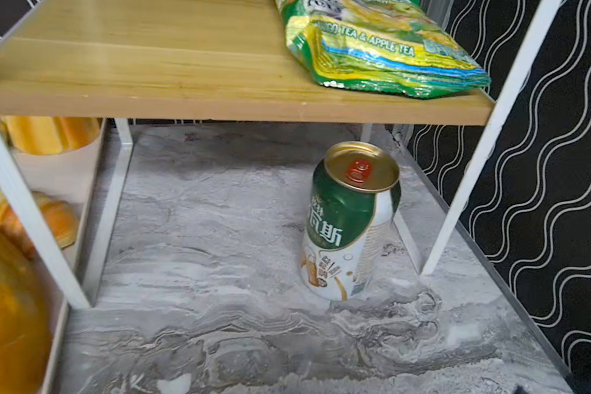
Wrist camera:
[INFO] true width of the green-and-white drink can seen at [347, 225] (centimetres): 5.9
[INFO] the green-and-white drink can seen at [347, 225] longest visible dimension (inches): 4.7
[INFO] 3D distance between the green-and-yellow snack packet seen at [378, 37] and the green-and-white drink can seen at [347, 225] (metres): 0.112
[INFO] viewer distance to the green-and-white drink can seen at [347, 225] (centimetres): 24.5
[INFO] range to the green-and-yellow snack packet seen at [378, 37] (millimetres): 214
